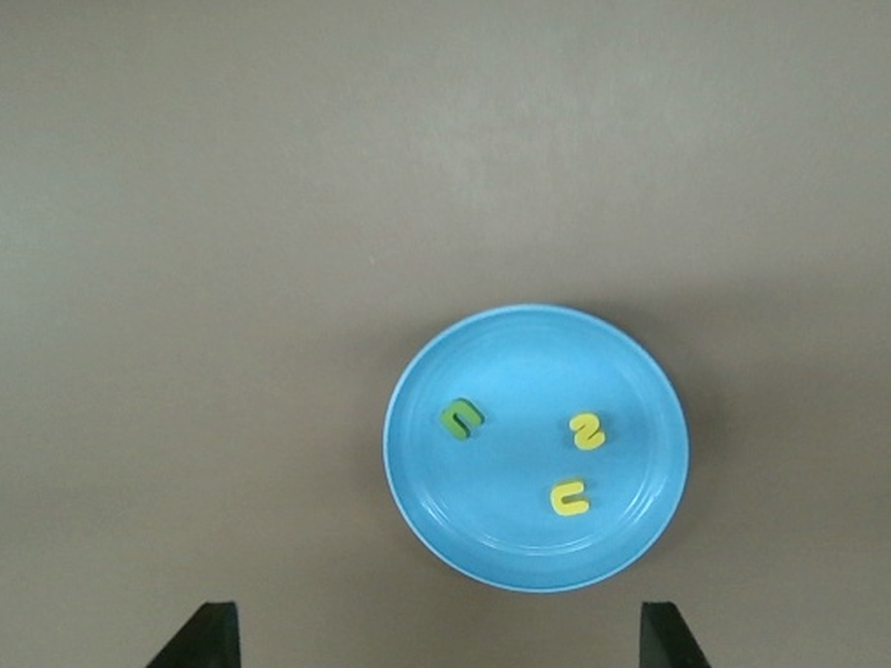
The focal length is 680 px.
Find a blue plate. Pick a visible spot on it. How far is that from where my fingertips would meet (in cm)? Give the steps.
Where the fingertips would meet: pixel (442, 616), depth ~ 16.4 cm
Blue plate: pixel (533, 368), depth ~ 44.9 cm
Forward = object depth - fingertip depth = 44.9 - 16.4 = 28.5 cm
Right of the fingertips ~ 4.2 cm
Down from the fingertips ~ -5.6 cm
Total distance = sqrt(forward**2 + right**2 + down**2) = sqrt(28.5**2 + 4.2**2 + (-5.6)**2) = 29.3 cm
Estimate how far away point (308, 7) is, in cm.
42.3
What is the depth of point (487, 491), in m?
0.470
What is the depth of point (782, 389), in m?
0.444
